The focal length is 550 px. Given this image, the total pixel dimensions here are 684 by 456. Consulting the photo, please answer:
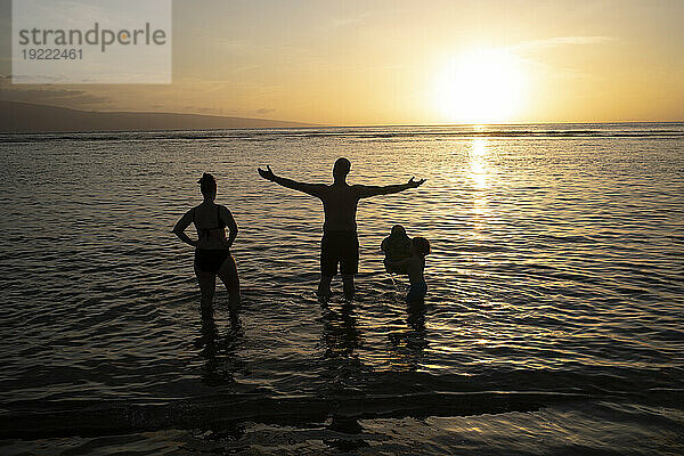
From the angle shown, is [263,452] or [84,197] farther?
[84,197]

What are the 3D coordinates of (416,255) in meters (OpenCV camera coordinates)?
(1.33, 0.50, 9.88)

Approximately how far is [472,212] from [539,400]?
1565 cm

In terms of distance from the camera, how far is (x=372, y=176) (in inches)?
1484

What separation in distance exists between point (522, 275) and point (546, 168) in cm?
3401

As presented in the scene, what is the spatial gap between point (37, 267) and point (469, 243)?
436 inches

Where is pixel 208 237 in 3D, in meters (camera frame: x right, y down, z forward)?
(-2.18, 0.16, 9.01)

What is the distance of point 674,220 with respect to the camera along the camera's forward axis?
18.1m

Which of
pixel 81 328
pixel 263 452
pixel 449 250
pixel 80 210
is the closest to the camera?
pixel 263 452

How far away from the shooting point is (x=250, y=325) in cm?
895

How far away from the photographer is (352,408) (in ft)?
20.3

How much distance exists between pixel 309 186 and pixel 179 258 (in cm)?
587

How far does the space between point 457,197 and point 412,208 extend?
4.15 meters

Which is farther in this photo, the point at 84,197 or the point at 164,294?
the point at 84,197

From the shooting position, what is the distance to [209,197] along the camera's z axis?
29.0ft

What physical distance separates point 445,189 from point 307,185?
21.4 m

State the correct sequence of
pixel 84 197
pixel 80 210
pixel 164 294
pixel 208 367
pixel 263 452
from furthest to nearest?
pixel 84 197 > pixel 80 210 > pixel 164 294 > pixel 208 367 > pixel 263 452

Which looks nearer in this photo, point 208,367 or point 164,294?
point 208,367

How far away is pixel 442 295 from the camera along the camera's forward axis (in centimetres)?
1054

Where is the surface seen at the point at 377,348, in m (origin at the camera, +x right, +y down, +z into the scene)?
(0.51, 1.72, 7.91)

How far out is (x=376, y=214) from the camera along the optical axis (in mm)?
21672

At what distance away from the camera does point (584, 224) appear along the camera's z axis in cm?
1820

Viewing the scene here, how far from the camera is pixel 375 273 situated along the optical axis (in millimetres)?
12398
